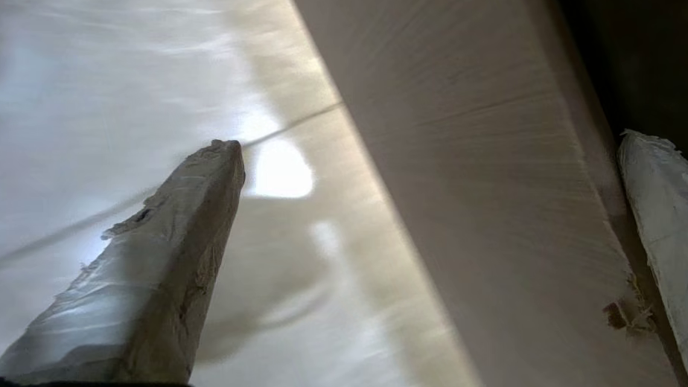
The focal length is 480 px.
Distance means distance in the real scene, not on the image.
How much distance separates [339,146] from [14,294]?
0.36 metres

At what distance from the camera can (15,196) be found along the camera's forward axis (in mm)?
508

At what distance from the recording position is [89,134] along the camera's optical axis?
49.9 cm

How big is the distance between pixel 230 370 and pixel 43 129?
1.014ft

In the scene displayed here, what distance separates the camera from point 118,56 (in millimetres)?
488

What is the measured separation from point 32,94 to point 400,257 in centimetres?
40.0

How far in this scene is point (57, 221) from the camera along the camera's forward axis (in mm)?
511

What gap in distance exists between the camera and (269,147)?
502mm

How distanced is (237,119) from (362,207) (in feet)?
0.51

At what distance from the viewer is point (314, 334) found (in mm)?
531

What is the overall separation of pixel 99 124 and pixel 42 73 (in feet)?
0.23

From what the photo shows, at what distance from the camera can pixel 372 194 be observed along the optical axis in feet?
1.68

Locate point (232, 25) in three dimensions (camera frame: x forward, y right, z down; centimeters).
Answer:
(48.3, -10.9, -16.6)

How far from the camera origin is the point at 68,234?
0.51 m

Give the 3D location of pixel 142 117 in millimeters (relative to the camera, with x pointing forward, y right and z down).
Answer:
(496, -199, -75)

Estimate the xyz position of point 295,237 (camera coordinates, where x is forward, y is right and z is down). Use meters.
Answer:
(0.516, -0.050, 0.046)

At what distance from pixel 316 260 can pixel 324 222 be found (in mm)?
43

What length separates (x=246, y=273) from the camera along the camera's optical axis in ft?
1.71
